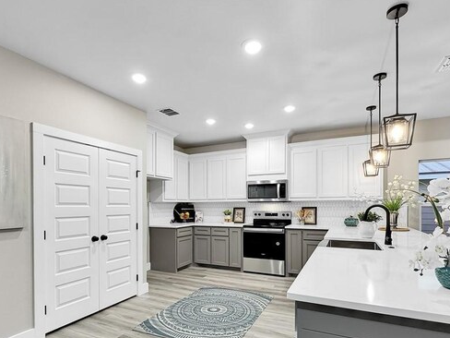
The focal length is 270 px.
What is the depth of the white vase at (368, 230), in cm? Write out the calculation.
Edges: (357, 226), (376, 226)
Actual size: about 23.0 cm
Size in the image = 376 - 357 = 19 px
Distance from the camera = focal length * actual size / size in the image = 270 * 23.0 / 19 = 326.8 cm
